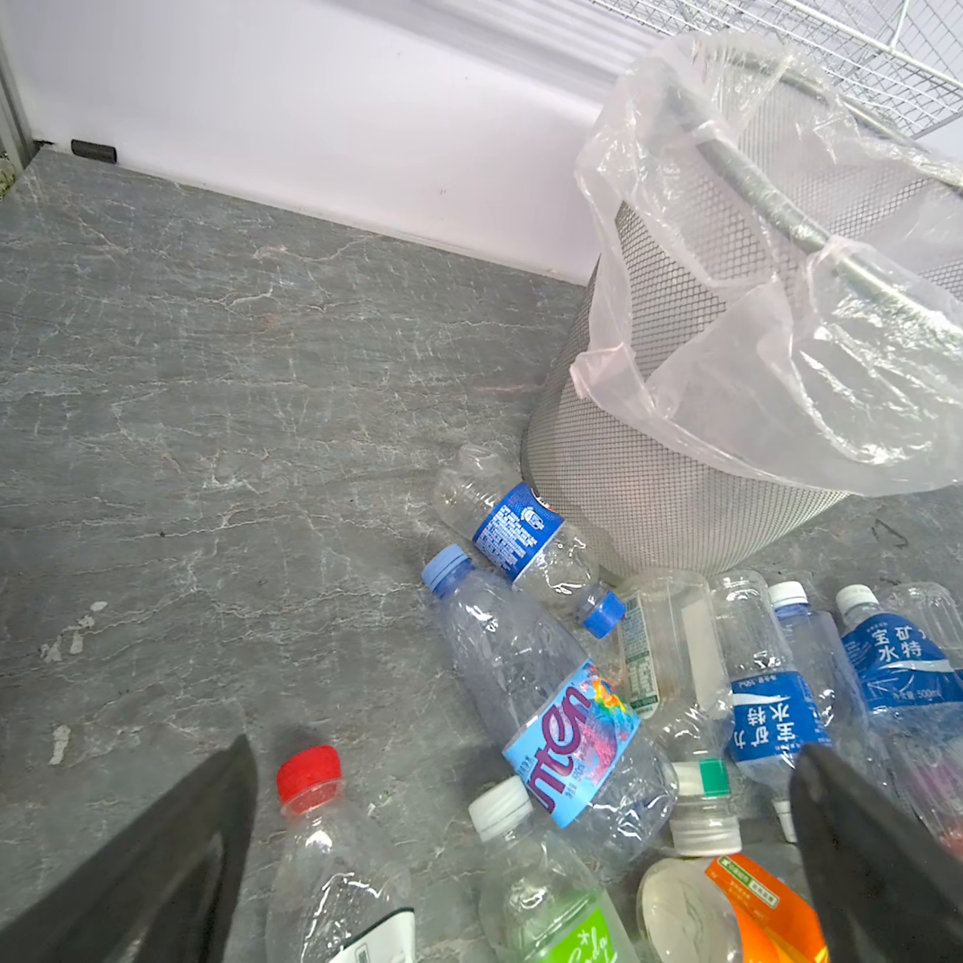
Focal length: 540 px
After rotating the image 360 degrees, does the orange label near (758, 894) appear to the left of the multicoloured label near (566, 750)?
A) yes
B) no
B
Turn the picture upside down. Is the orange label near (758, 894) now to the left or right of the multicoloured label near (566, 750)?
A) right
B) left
B
